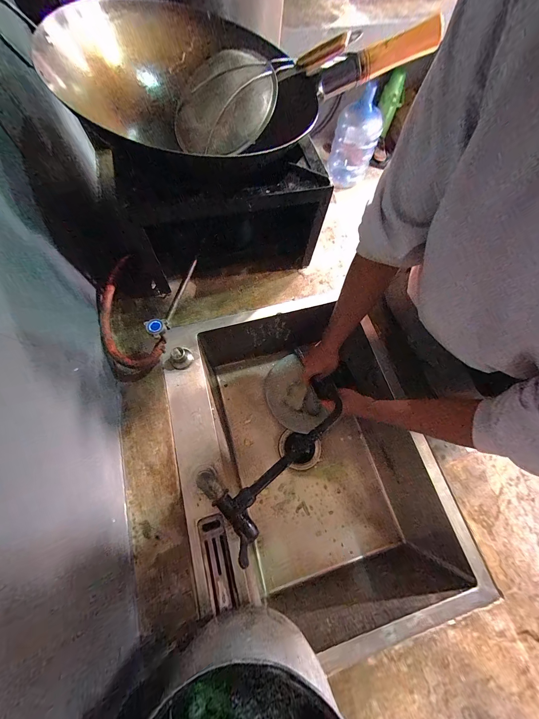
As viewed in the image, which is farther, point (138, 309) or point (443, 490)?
point (138, 309)

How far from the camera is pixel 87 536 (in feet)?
1.329

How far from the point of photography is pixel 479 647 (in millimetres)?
385

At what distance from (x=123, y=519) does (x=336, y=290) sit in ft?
1.970

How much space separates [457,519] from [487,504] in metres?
0.063

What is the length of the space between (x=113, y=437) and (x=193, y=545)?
22.8 centimetres

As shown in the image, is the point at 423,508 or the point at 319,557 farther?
the point at 319,557

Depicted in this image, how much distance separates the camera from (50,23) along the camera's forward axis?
37.7 centimetres

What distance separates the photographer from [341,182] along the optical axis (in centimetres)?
167.9

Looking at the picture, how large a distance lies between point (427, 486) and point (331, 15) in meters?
1.718

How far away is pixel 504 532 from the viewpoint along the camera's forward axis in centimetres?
43.8

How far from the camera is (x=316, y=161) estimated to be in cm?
46.1

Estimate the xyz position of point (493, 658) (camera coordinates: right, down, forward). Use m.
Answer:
(0.325, 0.434, 0.381)

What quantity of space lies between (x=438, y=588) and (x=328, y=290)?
1.909 ft

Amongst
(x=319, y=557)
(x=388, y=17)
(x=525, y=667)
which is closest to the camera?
(x=525, y=667)

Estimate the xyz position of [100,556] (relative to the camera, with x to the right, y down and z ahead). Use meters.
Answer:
(-0.258, 0.300, 0.401)

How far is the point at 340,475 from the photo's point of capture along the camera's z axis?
65.8 centimetres

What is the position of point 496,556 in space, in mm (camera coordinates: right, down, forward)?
(369, 320, 427)

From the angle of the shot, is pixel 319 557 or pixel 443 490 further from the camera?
pixel 319 557

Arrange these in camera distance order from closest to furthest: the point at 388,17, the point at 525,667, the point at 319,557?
the point at 525,667 → the point at 319,557 → the point at 388,17

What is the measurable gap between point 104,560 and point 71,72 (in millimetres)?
715

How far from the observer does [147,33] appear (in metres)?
0.448

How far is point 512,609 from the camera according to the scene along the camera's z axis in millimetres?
402
